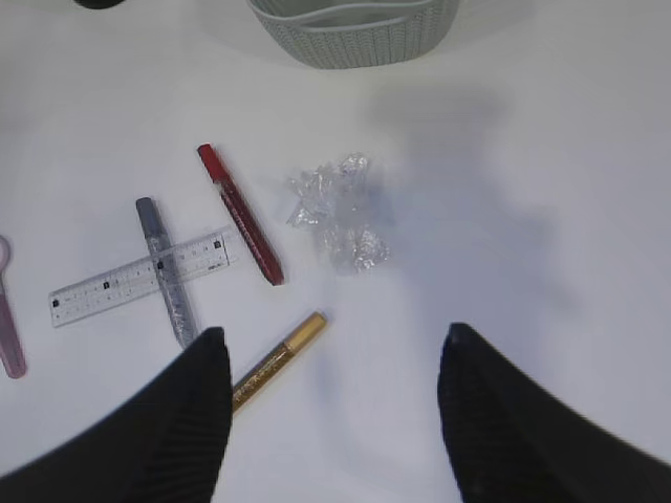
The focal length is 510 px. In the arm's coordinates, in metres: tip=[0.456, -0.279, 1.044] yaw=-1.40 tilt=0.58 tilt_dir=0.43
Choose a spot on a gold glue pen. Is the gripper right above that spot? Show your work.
Gold glue pen: pixel (312, 325)
Going straight down, the gripper lands at: (386, 311)
Gap right in the picture ~ -0.052 m
Gap up in the picture ~ -0.009 m
Picture right, in the arm's axes = (cos(yaw), sin(yaw)) = (cos(-1.40), sin(-1.40)) = (0.170, -0.985)
Picture up, in the arm's axes = (-sin(yaw), cos(yaw)) = (0.985, 0.170)
Move = gap right * picture right + gap up * picture up = -0.052 * (0.170, -0.985) + (-0.009) * (0.985, 0.170) = (-0.018, 0.050) m
New position = tip + move = (0.456, -0.279) + (-0.018, 0.050) = (0.438, -0.229) m
Length of the move = sqrt((-0.018)**2 + 0.050**2) = 0.053 m
Lined up (within 0.02 m)? 0.053 >= 0.02, so no
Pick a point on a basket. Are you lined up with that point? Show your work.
Basket: pixel (327, 34)
Going straight down, the gripper lands at: (386, 311)
Gap right in the picture ~ -0.032 m
Gap up in the picture ~ 0.185 m
Picture right, in the arm's axes = (cos(yaw), sin(yaw)) = (cos(-1.40), sin(-1.40)) = (0.170, -0.985)
Picture up, in the arm's axes = (-sin(yaw), cos(yaw)) = (0.985, 0.170)
Move = gap right * picture right + gap up * picture up = -0.032 * (0.170, -0.985) + 0.185 * (0.985, 0.170) = (0.177, 0.063) m
New position = tip + move = (0.456, -0.279) + (0.177, 0.063) = (0.633, -0.216) m
Length of the move = sqrt(0.177**2 + 0.063**2) = 0.188 m
Lined up (within 0.02 m)? 0.188 >= 0.02, so no
